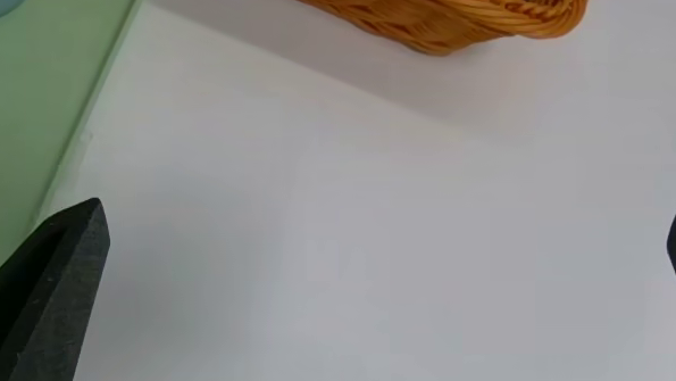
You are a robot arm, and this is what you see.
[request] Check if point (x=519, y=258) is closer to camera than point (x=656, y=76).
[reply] Yes.
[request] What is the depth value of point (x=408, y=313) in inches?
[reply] Roughly 15.1 in.
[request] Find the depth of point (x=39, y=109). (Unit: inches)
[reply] Roughly 14.2 in.
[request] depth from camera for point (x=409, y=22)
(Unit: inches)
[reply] Roughly 16.5 in.
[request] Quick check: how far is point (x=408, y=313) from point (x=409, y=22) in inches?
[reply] Roughly 6.3 in.
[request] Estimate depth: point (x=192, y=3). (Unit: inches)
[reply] Roughly 16.4 in.
